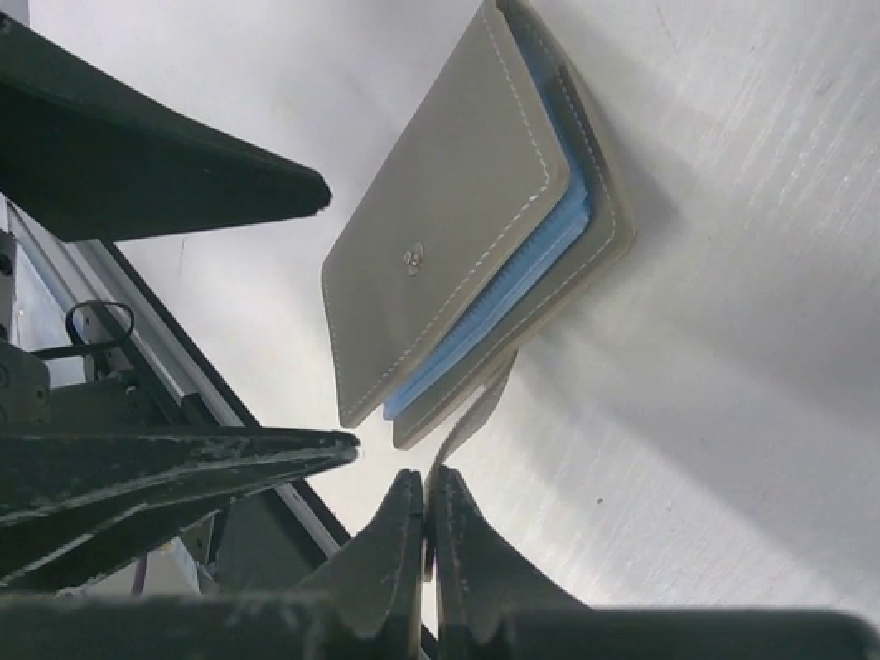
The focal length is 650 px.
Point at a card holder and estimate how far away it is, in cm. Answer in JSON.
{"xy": [493, 211], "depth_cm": 13.7}
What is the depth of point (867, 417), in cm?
13.3
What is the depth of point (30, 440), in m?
0.10
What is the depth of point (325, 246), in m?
0.24
